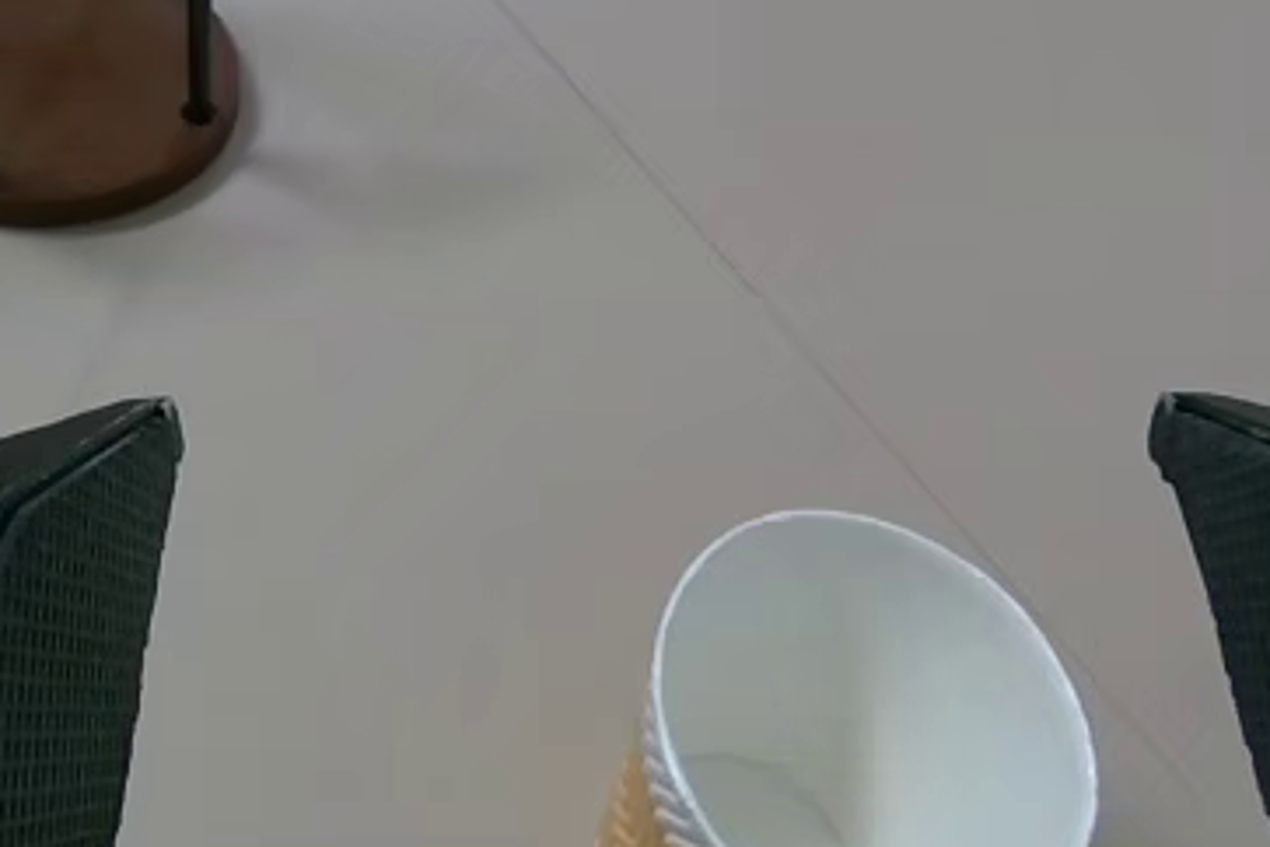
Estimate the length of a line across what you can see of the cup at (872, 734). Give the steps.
Actual size ≈ 8.4 cm
Endpoints: (599, 843), (1057, 661)
Apparent size = sqrt((1057 - 599)^2 + (843 - 661)^2) = 493 px
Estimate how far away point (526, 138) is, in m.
0.404
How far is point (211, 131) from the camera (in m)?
0.371
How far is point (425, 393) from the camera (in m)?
0.339
